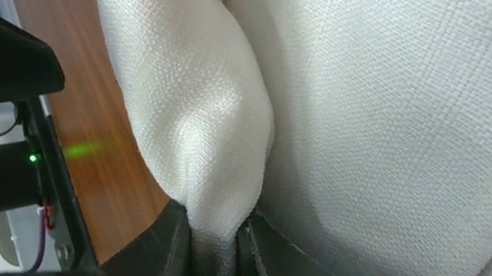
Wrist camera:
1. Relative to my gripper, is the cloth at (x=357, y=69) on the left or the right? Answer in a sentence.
Horizontally, the cloth at (x=357, y=69) is offset from the gripper to the right.
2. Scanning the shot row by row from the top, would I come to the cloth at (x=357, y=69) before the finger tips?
Yes.
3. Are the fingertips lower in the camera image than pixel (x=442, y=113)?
Yes.
